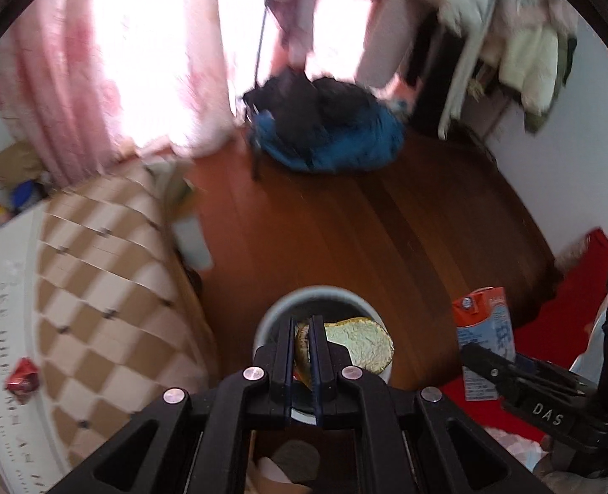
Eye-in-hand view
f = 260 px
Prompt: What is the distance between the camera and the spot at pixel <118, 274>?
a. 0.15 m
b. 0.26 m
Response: b

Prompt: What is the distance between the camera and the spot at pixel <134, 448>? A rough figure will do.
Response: 0.04 m

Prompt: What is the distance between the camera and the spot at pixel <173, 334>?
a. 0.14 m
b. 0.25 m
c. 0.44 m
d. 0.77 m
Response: b

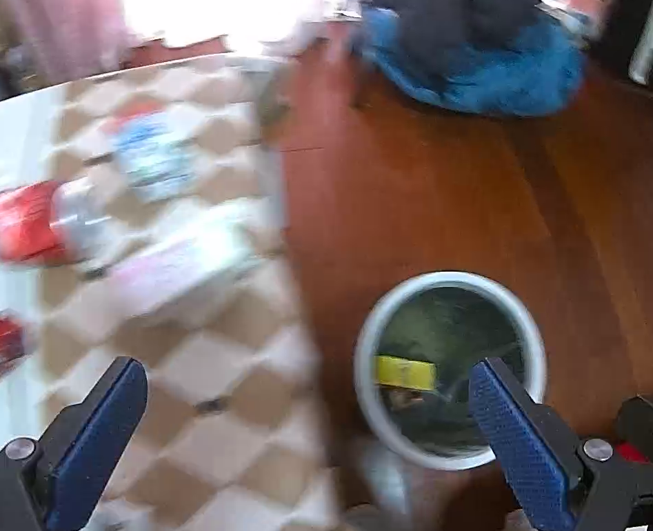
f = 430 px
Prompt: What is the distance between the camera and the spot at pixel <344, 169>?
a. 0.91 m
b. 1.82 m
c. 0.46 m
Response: a

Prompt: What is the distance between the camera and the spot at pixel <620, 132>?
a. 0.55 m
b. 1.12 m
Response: b

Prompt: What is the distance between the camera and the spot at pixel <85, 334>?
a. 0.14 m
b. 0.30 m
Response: b

